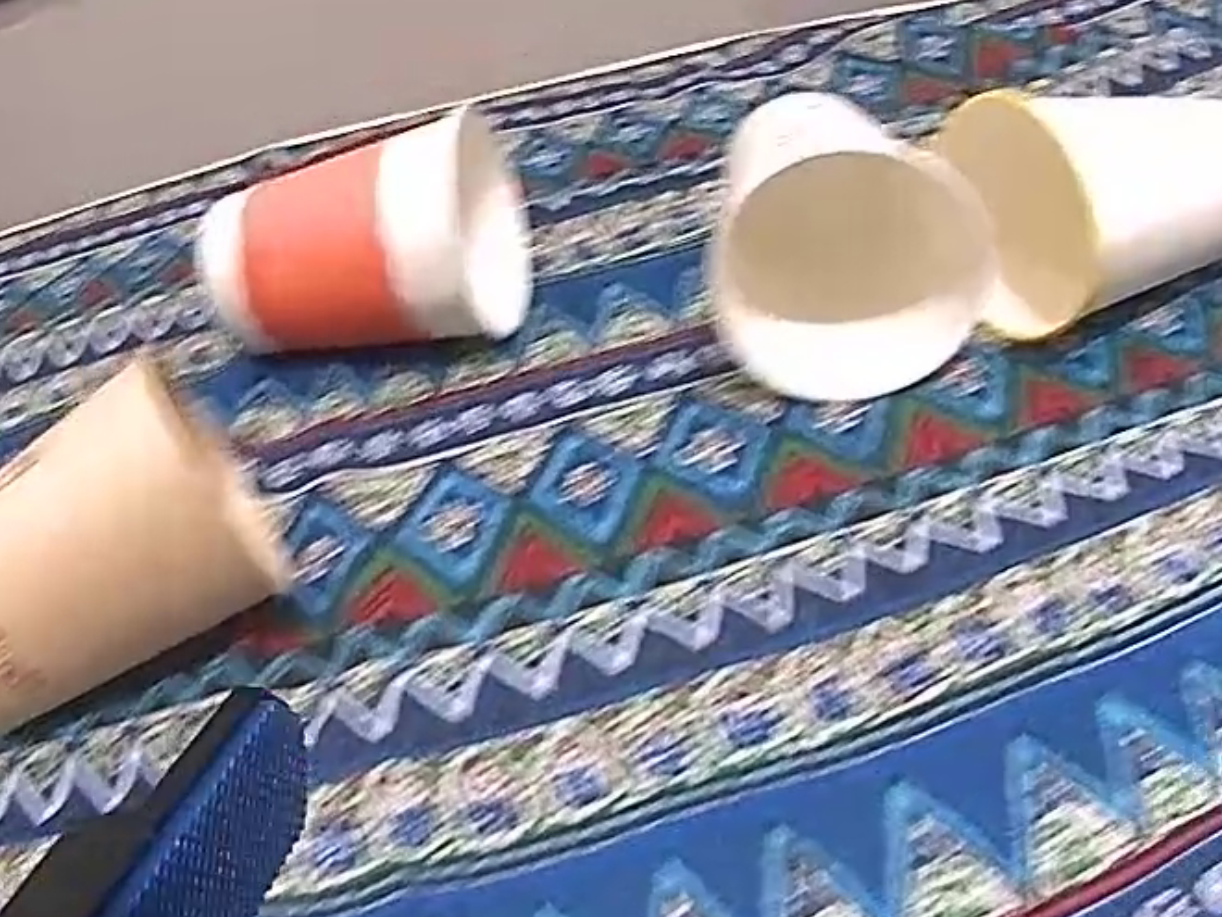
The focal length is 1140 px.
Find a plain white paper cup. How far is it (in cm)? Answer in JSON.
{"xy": [850, 269], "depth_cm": 30.4}
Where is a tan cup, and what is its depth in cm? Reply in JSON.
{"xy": [119, 538], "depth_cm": 21.5}
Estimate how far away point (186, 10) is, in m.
0.979
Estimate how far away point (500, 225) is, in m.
0.367
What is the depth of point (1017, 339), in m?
0.329
